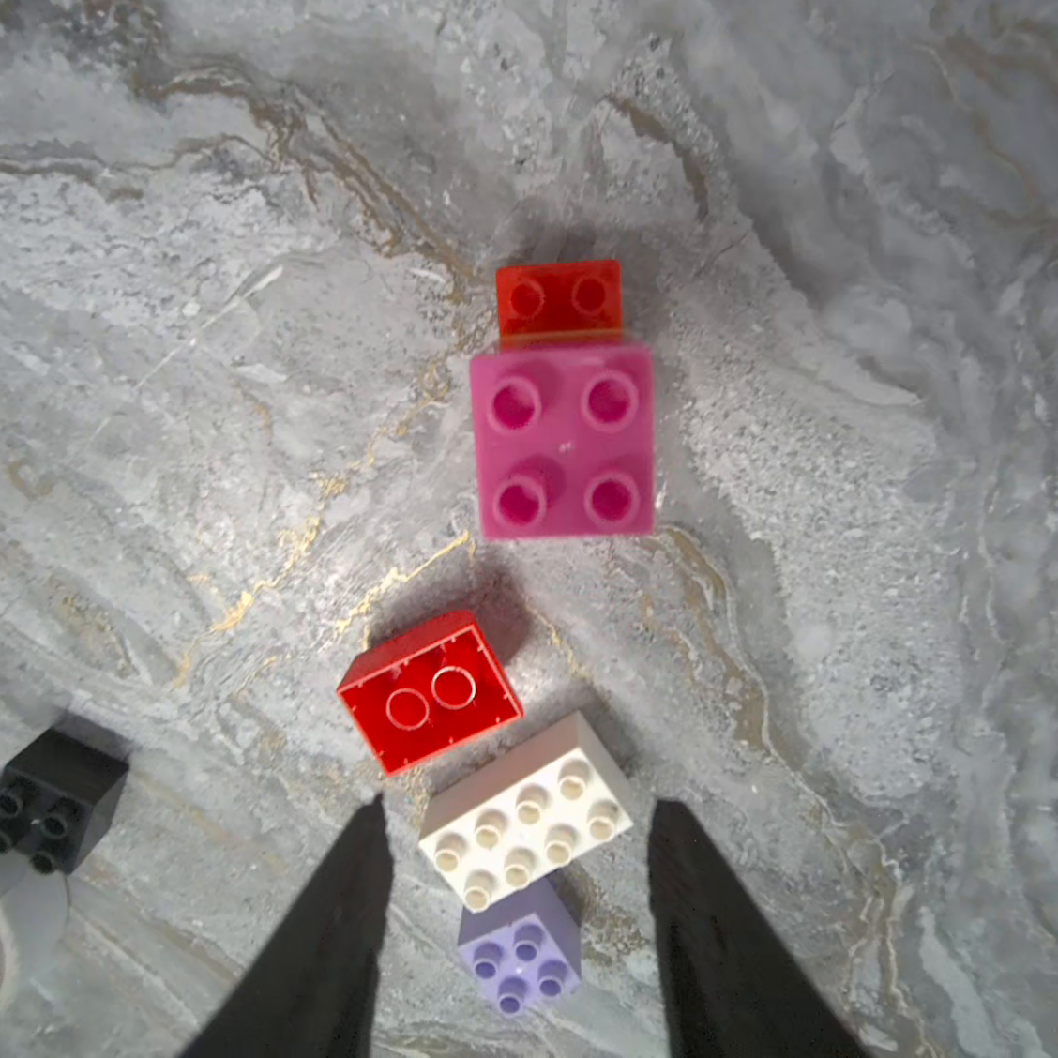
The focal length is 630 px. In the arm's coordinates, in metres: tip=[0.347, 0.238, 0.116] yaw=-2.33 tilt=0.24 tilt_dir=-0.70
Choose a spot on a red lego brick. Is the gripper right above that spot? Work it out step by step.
Red lego brick: pixel (425, 692)
Where the gripper would land: (536, 573)
Error right in the picture ~ -0.033 m
Error up in the picture ~ -0.029 m
Picture right, in the arm's axes = (cos(yaw), sin(yaw)) = (cos(-2.33), sin(-2.33)) = (-0.688, -0.725)
Picture up, in the arm's axes = (-sin(yaw), cos(yaw)) = (0.725, -0.688)
Move = error right * picture right + error up * picture up = -0.033 * (-0.688, -0.725) + (-0.029) * (0.725, -0.688) = (0.002, 0.044) m
Target = tip + move = (0.347, 0.238) + (0.002, 0.044) = (0.349, 0.282) m
Distance to move = sqrt(0.002**2 + 0.044**2) = 0.044 m
Lined up (within 0.02 m)? 0.044 >= 0.02, so no
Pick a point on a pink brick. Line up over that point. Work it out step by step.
Pink brick: pixel (563, 403)
Where the gripper would land: (536, 573)
Error right in the picture ~ 0.004 m
Error up in the picture ~ 0.059 m
Picture right, in the arm's axes = (cos(yaw), sin(yaw)) = (cos(-2.33), sin(-2.33)) = (-0.688, -0.725)
Picture up, in the arm's axes = (-sin(yaw), cos(yaw)) = (0.725, -0.688)
Move = error right * picture right + error up * picture up = 0.004 * (-0.688, -0.725) + 0.059 * (0.725, -0.688) = (0.040, -0.043) m
Target = tip + move = (0.347, 0.238) + (0.040, -0.043) = (0.387, 0.195) m
Distance to move = sqrt(0.040**2 + (-0.043)**2) = 0.059 m
Lined up to begin with (within 0.02 m)? 0.059 >= 0.02, so no
